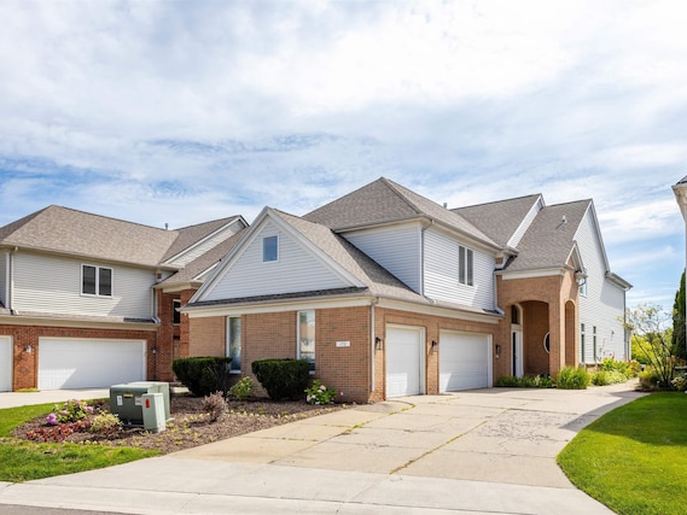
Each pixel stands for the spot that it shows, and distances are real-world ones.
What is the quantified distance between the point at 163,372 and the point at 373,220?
14.8 metres

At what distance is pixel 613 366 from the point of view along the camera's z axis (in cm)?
3169

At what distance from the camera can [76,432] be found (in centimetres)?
1456

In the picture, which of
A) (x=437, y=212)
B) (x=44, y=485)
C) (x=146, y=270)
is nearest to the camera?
(x=44, y=485)

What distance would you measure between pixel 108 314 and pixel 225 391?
1082cm

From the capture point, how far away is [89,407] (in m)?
17.1

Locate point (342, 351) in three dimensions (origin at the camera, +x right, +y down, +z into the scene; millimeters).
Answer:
(-35, 2760, 19469)

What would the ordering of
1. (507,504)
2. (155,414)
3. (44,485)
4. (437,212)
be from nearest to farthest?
(507,504) < (44,485) < (155,414) < (437,212)

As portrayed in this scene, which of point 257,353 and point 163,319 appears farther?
point 163,319

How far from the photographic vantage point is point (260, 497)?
8.83m

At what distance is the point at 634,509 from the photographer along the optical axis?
7883 mm

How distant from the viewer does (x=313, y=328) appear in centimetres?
2049

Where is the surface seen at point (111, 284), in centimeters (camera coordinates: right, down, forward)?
(-1066, 122, 3056)

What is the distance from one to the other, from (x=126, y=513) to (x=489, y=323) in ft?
66.5

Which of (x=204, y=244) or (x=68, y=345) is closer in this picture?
(x=68, y=345)

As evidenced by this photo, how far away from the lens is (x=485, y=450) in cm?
1183

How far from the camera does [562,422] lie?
14941mm

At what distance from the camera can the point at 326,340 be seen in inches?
782

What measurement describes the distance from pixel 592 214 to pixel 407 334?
1612cm

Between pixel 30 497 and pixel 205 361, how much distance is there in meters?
12.0

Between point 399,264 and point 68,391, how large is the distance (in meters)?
14.5

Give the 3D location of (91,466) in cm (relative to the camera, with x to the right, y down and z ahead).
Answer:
(-421, 348, 1108)

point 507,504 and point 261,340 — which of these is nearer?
point 507,504
